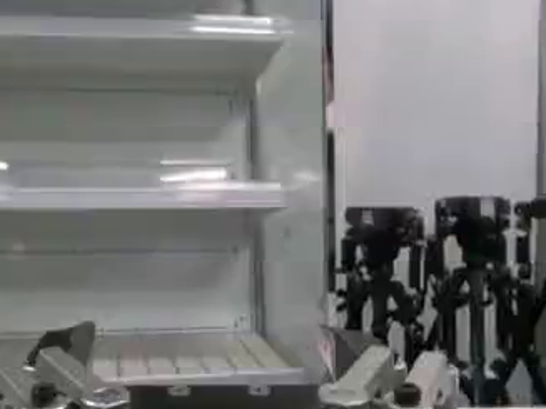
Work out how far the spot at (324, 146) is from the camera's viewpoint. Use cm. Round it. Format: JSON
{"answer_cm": 105}
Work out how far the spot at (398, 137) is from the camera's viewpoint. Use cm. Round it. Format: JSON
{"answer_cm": 188}
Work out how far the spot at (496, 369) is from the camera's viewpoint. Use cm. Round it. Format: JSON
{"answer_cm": 152}
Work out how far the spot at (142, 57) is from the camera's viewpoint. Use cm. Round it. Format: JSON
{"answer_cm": 126}
